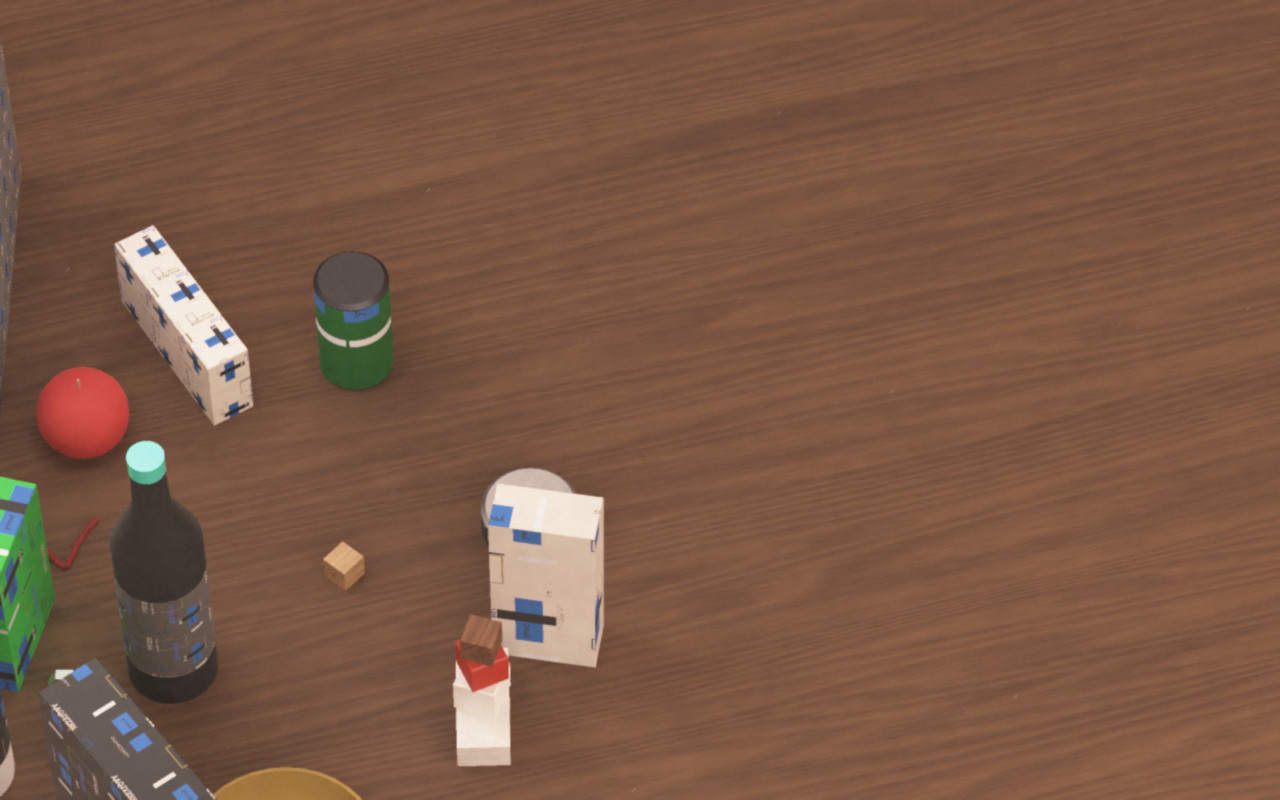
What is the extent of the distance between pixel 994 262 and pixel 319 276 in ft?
2.040

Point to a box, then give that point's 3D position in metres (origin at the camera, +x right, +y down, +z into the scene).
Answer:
(547, 573), at (-0.076, 0.143, 3.889)

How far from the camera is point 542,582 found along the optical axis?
12.796 ft

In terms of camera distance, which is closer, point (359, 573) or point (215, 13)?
point (359, 573)

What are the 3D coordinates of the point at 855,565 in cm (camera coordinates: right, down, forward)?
(18.5, 14.2, 405.4)

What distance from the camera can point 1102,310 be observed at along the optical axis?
13.855 feet

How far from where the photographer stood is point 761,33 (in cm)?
441.9

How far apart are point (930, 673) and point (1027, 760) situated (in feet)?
0.382

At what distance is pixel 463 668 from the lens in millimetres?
3895

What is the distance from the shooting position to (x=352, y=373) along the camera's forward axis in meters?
4.140

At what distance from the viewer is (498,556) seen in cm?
388.0

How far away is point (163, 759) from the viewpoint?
11.736 feet

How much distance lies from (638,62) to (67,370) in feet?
2.125

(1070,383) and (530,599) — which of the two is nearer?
(530,599)

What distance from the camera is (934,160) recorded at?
4.327 metres

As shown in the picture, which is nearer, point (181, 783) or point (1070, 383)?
point (181, 783)

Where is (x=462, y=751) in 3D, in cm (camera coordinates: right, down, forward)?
(-14.7, 29.2, 391.2)

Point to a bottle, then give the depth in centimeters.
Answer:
(162, 586), 382.7 centimeters

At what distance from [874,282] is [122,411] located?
2.256ft
